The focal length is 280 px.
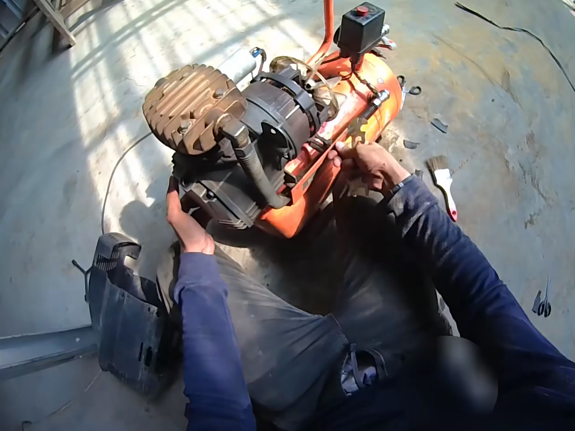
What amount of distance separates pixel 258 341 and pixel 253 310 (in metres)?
0.050

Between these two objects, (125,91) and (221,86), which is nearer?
(221,86)

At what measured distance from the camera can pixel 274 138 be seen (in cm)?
33.9

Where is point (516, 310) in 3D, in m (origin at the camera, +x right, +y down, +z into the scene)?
(0.283, 0.117, 0.248)

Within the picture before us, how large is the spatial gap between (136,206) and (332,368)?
757 millimetres

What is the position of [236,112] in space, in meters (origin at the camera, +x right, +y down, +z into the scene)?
(-0.051, -0.102, 0.262)

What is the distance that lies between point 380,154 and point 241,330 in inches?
13.37

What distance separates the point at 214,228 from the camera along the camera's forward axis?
0.781m

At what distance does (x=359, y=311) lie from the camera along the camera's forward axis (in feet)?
1.433

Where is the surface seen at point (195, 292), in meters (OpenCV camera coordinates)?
(-0.128, 0.104, 0.363)

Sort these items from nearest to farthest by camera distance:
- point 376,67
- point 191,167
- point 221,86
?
1. point 221,86
2. point 191,167
3. point 376,67

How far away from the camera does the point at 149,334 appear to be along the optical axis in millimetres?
555

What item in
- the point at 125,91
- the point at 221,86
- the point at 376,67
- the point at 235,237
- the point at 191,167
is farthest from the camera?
the point at 125,91

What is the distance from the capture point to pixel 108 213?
0.816 m

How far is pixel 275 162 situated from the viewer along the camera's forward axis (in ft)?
1.290

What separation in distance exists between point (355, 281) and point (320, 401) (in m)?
0.213

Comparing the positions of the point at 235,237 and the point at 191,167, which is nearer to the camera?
the point at 191,167

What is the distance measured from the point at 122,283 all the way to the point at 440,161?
1.020m

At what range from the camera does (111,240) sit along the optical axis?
1.986ft

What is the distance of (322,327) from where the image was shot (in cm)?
43.6

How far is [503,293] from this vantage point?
0.280 meters

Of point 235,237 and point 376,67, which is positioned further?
point 235,237

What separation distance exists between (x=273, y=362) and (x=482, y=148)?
3.047ft
